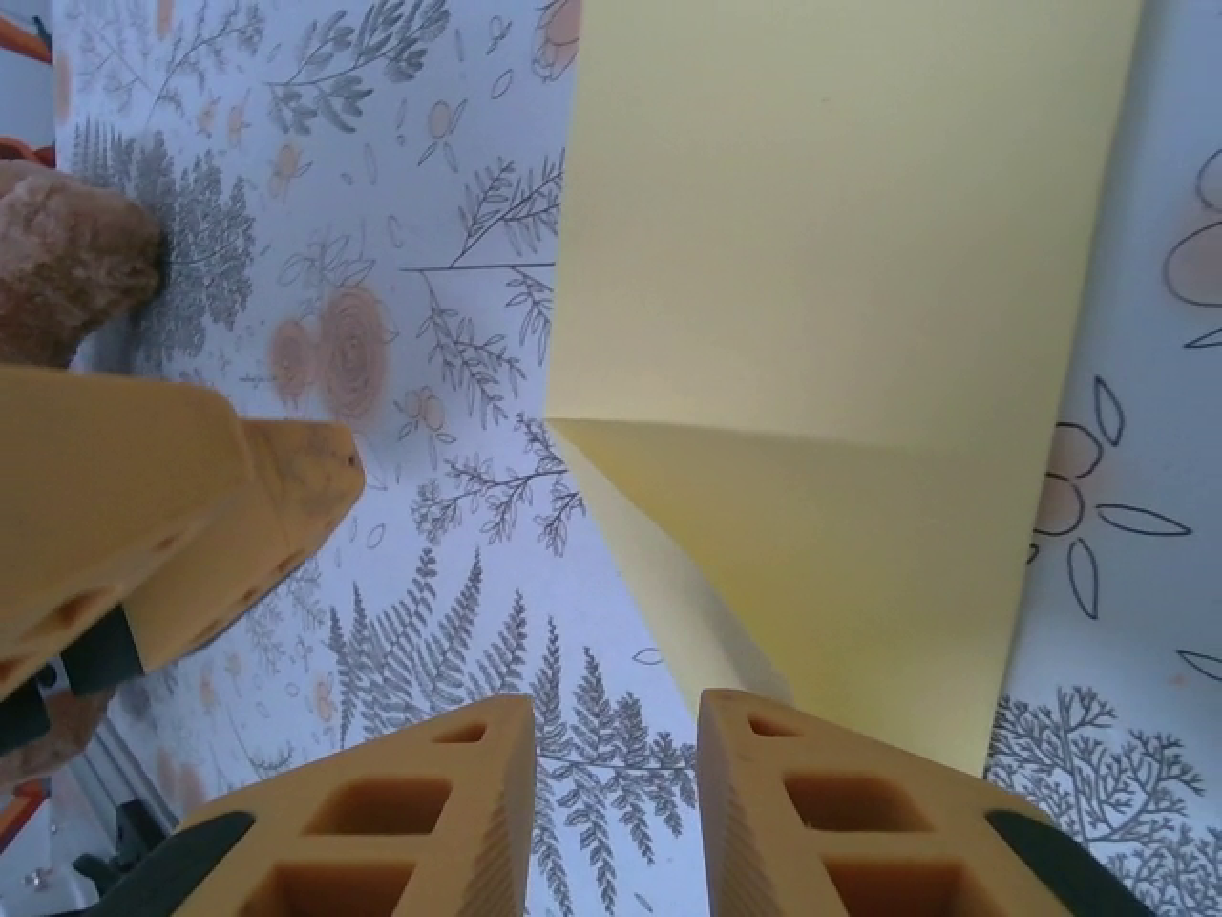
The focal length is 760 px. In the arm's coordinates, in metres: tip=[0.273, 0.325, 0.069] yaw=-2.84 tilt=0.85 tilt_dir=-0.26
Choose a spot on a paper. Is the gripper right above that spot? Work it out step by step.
Paper: pixel (860, 287)
Going straight down, the gripper lands at: (824, 640)
Error right in the picture ≈ 0.005 m
Error up in the picture ≈ 0.060 m
Picture right, in the arm's axes = (cos(yaw), sin(yaw)) = (cos(-2.84), sin(-2.84)) = (-0.955, -0.297)
Picture up, in the arm's axes = (-sin(yaw), cos(yaw)) = (0.297, -0.955)
Move = error right * picture right + error up * picture up = 0.005 * (-0.955, -0.297) + 0.060 * (0.297, -0.955) = (0.013, -0.059) m
Goal = tip + move = (0.273, 0.325) + (0.013, -0.059) = (0.286, 0.266) m
Length of the move = sqrt(0.013^2 + (-0.059)^2) = 0.060 m
Lined up (within 0.02 m)? 0.060 >= 0.02, so no
